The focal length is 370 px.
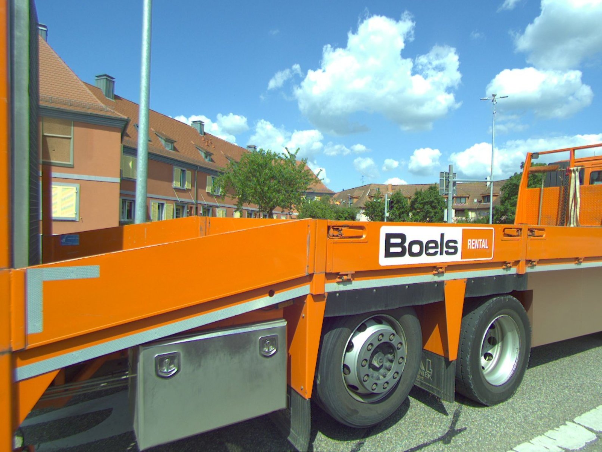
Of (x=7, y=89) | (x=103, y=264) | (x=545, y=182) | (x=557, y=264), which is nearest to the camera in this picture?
(x=7, y=89)

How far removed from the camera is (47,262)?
354 cm

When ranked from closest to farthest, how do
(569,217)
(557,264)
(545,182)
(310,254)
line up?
(310,254) < (557,264) < (569,217) < (545,182)

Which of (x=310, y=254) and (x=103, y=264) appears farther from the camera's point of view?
(x=103, y=264)

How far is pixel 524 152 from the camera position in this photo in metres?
7.57

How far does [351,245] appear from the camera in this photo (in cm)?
228

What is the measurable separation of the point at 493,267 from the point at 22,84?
402 cm

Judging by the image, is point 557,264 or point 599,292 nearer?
point 557,264

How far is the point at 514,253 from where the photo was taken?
10.5ft

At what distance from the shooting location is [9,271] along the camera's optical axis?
2698 millimetres

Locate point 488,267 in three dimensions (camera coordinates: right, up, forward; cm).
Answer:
(162, -34, 320)

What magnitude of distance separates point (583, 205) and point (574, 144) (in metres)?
1.11

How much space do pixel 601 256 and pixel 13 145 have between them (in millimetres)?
5727

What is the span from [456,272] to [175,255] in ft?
8.98

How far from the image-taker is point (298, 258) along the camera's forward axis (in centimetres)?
209

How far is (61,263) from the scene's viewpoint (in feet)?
11.8

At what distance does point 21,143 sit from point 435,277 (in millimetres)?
3293

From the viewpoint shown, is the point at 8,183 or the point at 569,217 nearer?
the point at 8,183

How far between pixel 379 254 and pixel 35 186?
3233 millimetres

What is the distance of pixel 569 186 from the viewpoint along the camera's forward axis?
693 cm

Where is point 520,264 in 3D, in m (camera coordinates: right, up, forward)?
(2.09, -0.36, 3.52)

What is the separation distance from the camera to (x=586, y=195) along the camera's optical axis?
6755mm

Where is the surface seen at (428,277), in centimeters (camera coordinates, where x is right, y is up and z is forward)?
(97, -38, 281)
